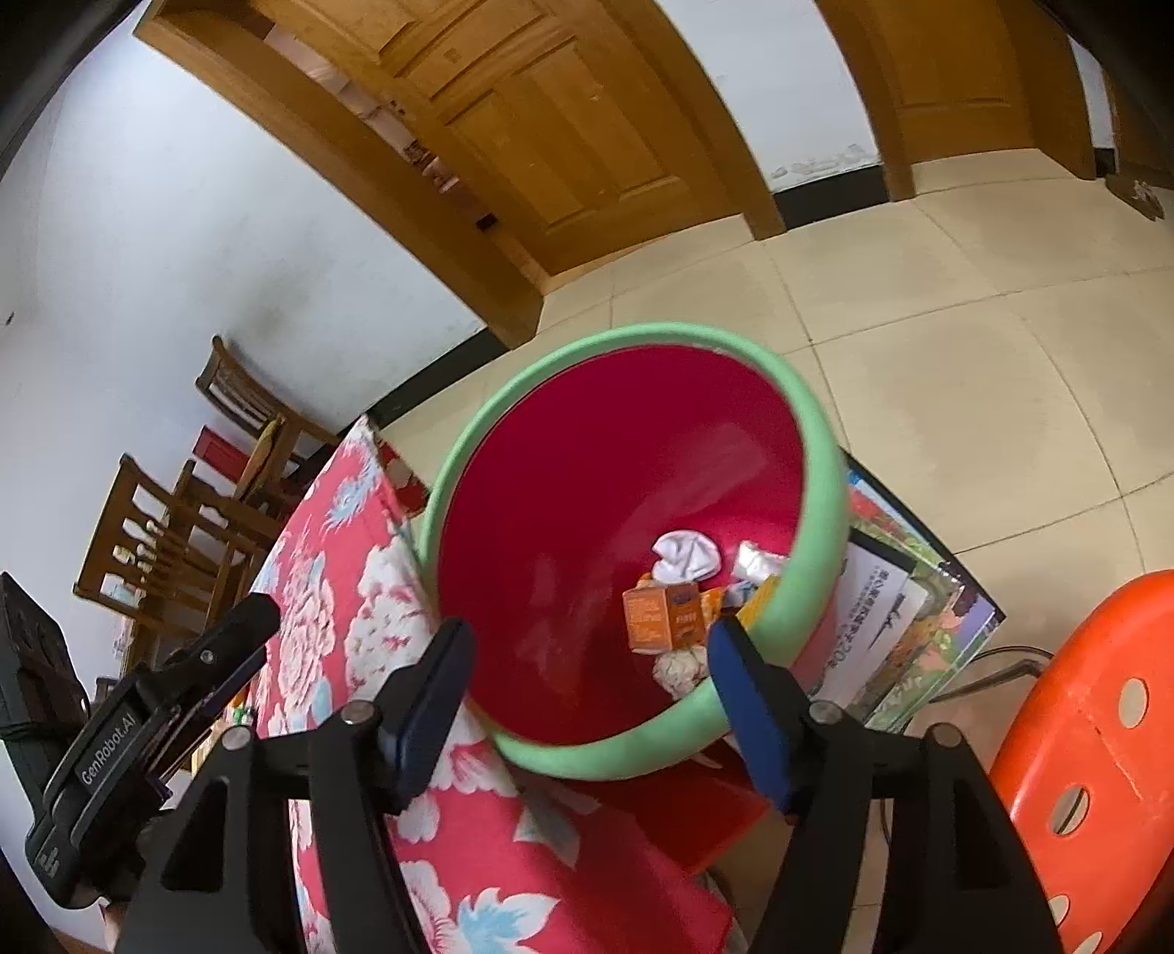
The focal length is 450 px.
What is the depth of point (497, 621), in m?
0.30
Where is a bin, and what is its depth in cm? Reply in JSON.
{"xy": [822, 470], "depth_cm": 14.2}
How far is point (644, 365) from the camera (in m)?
0.27
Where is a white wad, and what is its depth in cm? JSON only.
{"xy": [687, 555], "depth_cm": 40.5}
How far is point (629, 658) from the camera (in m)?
0.39
